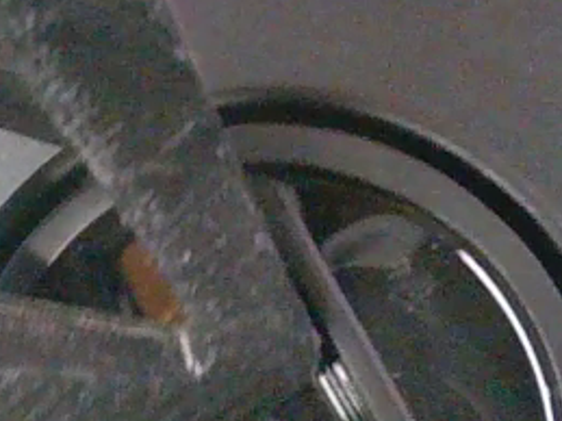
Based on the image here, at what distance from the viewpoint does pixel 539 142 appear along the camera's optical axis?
23.5 cm

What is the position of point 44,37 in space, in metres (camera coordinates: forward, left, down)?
(0.053, 0.015, -0.011)

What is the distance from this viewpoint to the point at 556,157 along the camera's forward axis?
9.20 inches

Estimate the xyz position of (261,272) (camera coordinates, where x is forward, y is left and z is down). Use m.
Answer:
(0.082, 0.002, 0.006)

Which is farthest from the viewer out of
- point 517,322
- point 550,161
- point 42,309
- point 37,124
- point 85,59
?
point 550,161

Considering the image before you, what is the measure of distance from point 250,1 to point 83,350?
17.8cm

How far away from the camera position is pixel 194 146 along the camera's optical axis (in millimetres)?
67

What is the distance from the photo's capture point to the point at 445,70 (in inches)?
9.41

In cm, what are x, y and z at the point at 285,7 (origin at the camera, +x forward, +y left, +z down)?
(24.2, -0.1, -5.7)

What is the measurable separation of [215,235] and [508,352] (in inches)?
1.81

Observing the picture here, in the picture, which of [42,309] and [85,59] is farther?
[42,309]

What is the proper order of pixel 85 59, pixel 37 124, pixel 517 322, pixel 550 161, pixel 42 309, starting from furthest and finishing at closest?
pixel 550 161 > pixel 37 124 > pixel 517 322 > pixel 42 309 > pixel 85 59

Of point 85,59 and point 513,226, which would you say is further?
point 513,226

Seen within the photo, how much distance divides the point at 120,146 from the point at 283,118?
0.046 m

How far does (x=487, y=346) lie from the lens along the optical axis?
10.5 cm

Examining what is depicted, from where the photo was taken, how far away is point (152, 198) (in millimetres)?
68

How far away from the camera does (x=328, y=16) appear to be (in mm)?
242

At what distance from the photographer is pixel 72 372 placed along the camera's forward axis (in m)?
0.079

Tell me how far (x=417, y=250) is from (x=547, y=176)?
136mm

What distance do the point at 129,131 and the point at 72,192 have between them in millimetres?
47

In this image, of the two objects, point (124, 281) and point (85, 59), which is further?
point (124, 281)

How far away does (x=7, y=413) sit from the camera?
0.253 feet

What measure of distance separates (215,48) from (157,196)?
17.6 cm
